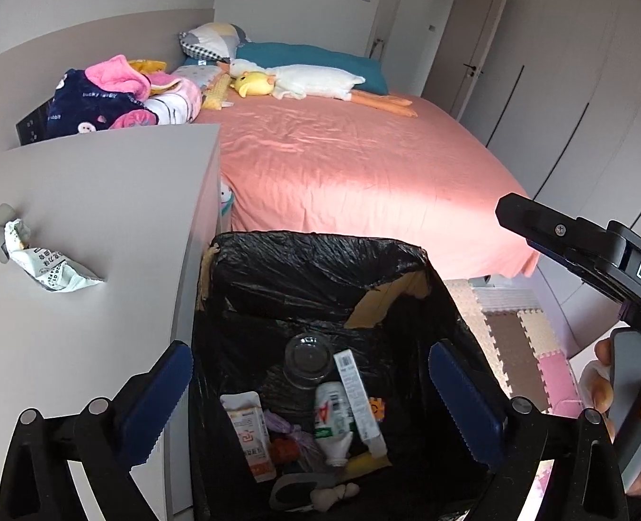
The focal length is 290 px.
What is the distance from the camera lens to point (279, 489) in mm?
292

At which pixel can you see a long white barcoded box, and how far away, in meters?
[359,401], 0.391 meters

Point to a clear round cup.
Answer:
[309,358]

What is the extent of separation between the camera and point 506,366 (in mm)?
1068

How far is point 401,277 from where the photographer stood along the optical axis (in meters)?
0.452

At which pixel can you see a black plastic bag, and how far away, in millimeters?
(449, 299), 362 millimeters

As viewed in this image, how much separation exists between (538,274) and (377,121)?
4.827 feet

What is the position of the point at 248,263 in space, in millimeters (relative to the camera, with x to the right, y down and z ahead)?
(-98, 3, 393)

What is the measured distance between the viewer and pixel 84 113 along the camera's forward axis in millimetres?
403

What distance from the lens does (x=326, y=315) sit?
0.514 m

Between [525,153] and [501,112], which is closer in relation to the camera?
[525,153]

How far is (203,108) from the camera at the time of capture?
3.534 ft

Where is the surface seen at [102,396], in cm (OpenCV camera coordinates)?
(-14.5, 8.9, 13.9)

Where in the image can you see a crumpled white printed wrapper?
(46, 264)

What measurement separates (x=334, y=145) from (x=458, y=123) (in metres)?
1.214

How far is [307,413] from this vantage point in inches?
16.56

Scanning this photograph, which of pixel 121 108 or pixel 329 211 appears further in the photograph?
pixel 329 211

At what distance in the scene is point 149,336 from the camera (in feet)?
0.584

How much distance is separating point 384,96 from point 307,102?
538 millimetres

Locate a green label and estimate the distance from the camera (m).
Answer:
(323,433), 0.379 m

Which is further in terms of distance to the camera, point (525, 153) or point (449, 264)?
point (525, 153)

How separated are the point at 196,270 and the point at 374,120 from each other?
1319 mm
